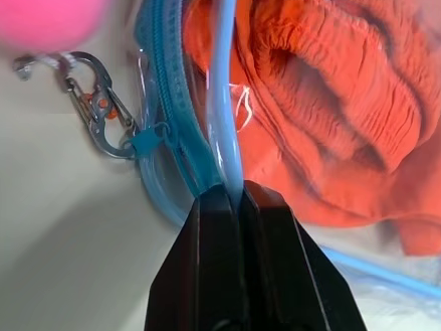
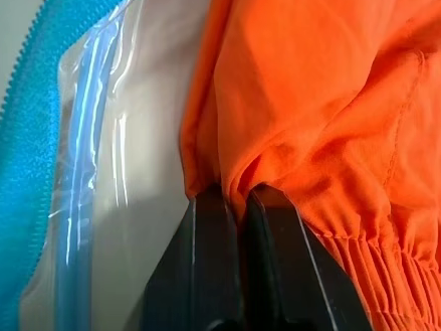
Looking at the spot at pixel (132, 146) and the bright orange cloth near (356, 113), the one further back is the bright orange cloth near (356, 113).
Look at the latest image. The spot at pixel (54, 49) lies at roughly 0.075 m from the camera.
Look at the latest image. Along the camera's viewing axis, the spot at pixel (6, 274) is 0.068 m out.
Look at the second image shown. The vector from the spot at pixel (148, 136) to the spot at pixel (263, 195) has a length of 0.030 m.
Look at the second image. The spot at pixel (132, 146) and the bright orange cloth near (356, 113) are 0.066 m apart.
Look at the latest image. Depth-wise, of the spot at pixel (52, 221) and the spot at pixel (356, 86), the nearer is the spot at pixel (52, 221).
